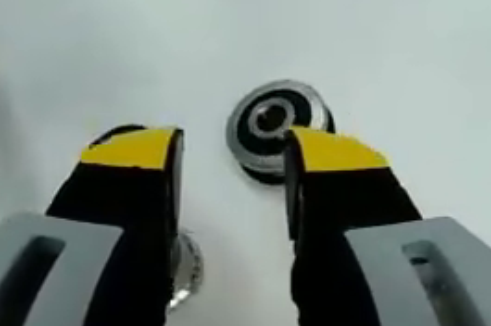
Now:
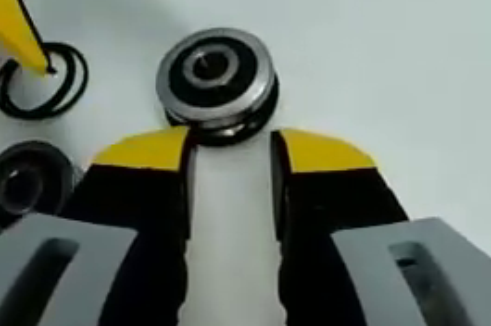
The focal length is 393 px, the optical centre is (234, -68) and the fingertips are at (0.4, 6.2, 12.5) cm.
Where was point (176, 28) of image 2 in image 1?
[233, 88]
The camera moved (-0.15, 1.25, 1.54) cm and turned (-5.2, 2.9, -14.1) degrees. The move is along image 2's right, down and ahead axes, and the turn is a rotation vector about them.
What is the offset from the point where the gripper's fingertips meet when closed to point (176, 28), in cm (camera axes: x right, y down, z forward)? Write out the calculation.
In image 1: (233, 88)
Lens distortion: too large to triangulate
Estimated depth ≈ 17.5 cm
Right of the camera = (x - centre x) * depth / focal length = (176 - 234) * 17.5 / 393 = -2.6 cm
Down from the camera = (y - centre y) * depth / focal length = (28 - (-68)) * 17.5 / 393 = 4.3 cm
From the fingertips = (right, down, depth) - fingertips = (-2.6, 4.3, 17.5) - (0.4, 6.2, 12.5) = (-3.0, -1.9, 5.0) cm
Is that point where the fingertips would close? no
